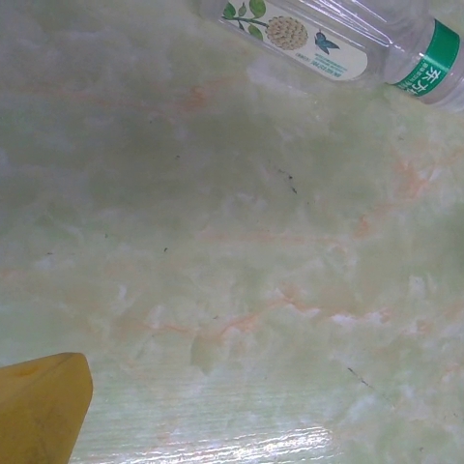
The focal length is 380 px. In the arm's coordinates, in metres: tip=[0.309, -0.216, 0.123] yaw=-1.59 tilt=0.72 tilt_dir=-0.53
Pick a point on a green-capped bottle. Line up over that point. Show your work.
Green-capped bottle: pixel (351, 44)
Going straight down, the gripper lands at: (196, 309)
Gap right in the picture ≈ 0.063 m
Gap up in the picture ≈ 0.130 m
Picture right, in the arm's axes = (cos(yaw), sin(yaw)) = (cos(-1.59), sin(-1.59)) = (-0.019, -1.000)
Picture up, in the arm's axes = (-sin(yaw), cos(yaw)) = (1.000, -0.019)
Move = gap right * picture right + gap up * picture up = 0.063 * (-0.019, -1.000) + 0.130 * (1.000, -0.019) = (0.129, -0.065) m
New position = tip + move = (0.309, -0.216) + (0.129, -0.065) = (0.438, -0.281) m
Length of the move = sqrt(0.129^2 + (-0.065)^2) = 0.144 m
Lined up before the move (within 0.02 m)? 0.144 >= 0.02, so no
